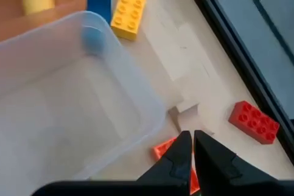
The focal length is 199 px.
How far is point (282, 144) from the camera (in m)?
0.29
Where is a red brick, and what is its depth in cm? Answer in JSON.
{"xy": [254, 123], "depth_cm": 26.4}
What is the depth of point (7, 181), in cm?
19.0
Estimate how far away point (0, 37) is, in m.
0.21
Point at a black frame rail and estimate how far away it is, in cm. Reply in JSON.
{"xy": [251, 67], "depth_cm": 28.5}
